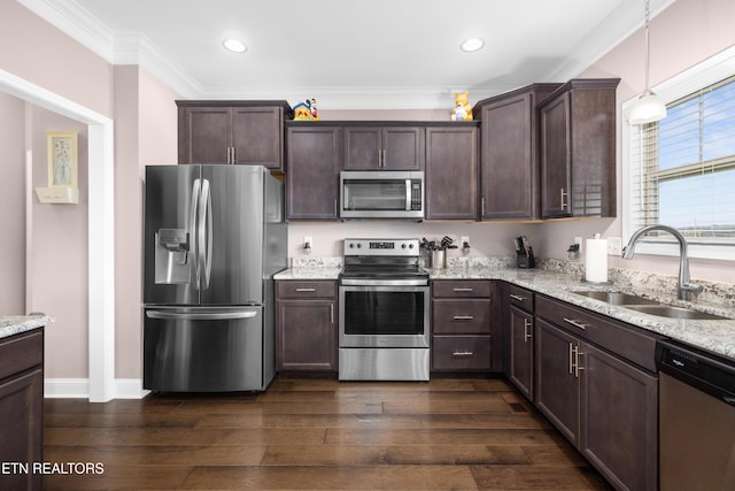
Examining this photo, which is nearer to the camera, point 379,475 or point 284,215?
point 379,475

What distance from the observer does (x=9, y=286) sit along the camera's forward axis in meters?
2.92

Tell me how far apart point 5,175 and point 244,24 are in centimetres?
234

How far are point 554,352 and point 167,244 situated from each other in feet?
9.03

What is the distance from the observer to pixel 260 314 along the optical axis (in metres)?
2.77

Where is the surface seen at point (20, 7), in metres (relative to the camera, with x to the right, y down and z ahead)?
(-2.01, -1.37, 2.06)

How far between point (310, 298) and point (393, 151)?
1.56 m

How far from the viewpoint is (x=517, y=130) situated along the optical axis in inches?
120

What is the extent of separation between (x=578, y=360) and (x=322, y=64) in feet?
9.63

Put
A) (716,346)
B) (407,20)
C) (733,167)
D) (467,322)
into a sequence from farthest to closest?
(467,322) > (407,20) > (733,167) > (716,346)

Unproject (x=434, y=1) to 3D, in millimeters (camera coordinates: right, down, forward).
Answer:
(431, -1562, 2289)

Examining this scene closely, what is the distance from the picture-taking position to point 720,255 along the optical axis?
69.1 inches

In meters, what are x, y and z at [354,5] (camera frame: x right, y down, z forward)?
(-0.09, -1.56, 2.32)

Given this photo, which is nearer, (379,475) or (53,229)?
(379,475)

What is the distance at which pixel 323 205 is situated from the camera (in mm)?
3369

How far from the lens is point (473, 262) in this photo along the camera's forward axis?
3703mm

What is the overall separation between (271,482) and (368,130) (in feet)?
9.16

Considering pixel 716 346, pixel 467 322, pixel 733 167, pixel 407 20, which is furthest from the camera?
pixel 467 322

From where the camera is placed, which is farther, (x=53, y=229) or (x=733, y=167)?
(x=53, y=229)

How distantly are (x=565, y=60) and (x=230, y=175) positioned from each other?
293cm

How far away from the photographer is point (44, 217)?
107 inches

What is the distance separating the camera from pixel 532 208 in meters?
3.01

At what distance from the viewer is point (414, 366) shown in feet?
9.88
